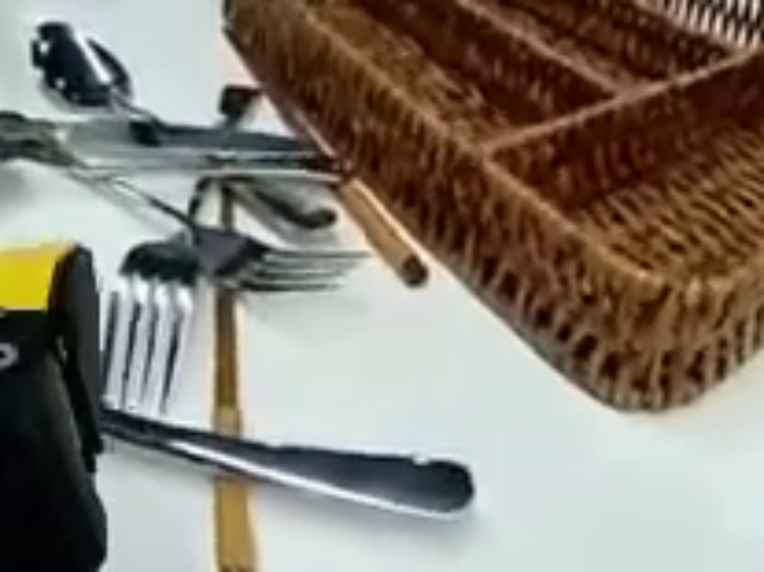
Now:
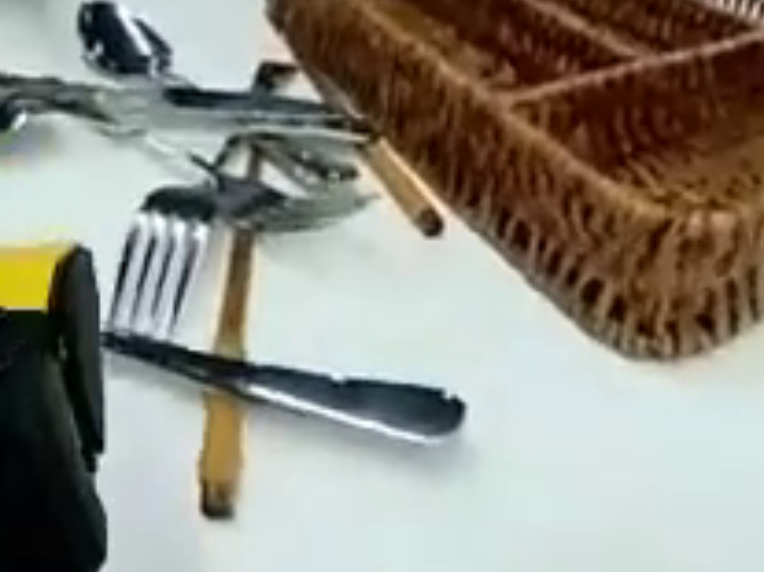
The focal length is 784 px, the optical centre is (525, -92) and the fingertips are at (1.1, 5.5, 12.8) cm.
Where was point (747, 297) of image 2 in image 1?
[734, 345]
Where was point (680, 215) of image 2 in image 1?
[679, 282]
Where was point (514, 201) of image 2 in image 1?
[501, 251]
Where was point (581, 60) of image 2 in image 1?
[555, 90]
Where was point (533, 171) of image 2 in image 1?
[522, 227]
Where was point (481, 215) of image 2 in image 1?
[464, 262]
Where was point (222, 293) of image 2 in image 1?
[212, 364]
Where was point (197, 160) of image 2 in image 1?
[169, 209]
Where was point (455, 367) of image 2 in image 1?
[454, 431]
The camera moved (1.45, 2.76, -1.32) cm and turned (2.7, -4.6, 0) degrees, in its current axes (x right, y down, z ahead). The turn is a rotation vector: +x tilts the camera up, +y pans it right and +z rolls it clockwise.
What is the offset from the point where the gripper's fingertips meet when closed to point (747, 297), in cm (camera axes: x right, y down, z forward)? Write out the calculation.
In image 1: (734, 345)
Lens distortion: too large to triangulate
Estimated depth ≈ 20.7 cm
Right of the camera ≈ 6.6 cm
Down from the camera ≈ 11.7 cm
Offset = (right, down, depth) - fingertips = (6.6, 11.7, 20.7) - (1.1, 5.5, 12.8) = (5.5, 6.2, 7.9) cm
Between the fingers? no
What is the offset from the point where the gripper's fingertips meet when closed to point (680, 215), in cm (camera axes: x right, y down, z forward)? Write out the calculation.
In image 1: (679, 282)
Lens distortion: too large to triangulate
Estimated depth ≈ 19.0 cm
Right of the camera ≈ 4.1 cm
Down from the camera ≈ 8.0 cm
Offset = (right, down, depth) - fingertips = (4.1, 8.0, 19.0) - (1.1, 5.5, 12.8) = (3.0, 2.5, 6.2) cm
Between the fingers? no
